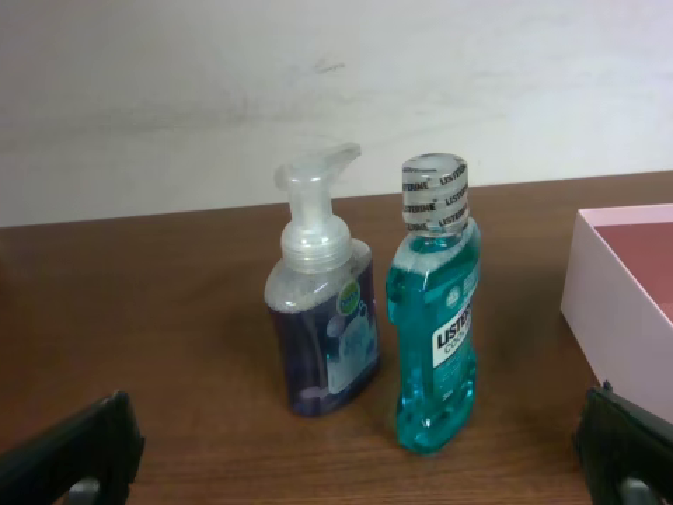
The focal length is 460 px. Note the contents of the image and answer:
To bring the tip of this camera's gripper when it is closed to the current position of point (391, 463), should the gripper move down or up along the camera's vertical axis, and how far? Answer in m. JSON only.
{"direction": "down", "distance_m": 0.093}

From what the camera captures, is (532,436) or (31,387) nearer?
(532,436)

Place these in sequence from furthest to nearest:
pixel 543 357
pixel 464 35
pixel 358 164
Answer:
1. pixel 358 164
2. pixel 464 35
3. pixel 543 357

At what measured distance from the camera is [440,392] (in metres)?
0.249

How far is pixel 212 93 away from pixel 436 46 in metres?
0.279

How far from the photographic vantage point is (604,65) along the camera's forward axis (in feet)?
1.738

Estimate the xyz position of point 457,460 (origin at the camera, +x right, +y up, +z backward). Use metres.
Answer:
(0.072, -0.124, -0.266)

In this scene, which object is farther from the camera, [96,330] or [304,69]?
[304,69]

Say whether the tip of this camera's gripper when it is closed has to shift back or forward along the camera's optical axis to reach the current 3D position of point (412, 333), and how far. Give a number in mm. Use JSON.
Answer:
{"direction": "forward", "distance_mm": 130}

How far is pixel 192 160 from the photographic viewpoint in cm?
61.6

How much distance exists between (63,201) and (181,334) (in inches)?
14.92

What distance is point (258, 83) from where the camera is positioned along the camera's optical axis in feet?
1.851

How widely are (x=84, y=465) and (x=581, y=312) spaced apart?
1.095 ft

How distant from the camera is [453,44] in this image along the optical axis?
529 mm

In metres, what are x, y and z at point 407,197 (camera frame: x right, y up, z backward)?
(0.033, 0.026, -0.210)

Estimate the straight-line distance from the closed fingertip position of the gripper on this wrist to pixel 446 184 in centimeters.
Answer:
13.0

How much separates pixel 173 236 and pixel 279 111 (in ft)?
0.678

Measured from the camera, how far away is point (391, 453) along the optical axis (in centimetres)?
27.6

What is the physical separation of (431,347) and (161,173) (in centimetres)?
51.4

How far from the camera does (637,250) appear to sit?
33.3cm

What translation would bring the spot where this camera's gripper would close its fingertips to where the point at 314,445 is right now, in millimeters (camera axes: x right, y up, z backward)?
(-18, -88, -194)

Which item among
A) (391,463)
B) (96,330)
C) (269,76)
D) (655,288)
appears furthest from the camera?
(269,76)

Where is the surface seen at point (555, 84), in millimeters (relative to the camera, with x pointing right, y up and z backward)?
(271, 207, -544)

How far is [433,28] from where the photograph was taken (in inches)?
20.58

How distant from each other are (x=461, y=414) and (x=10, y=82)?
2.117ft

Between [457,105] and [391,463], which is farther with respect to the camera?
[457,105]

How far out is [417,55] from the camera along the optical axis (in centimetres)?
53.7
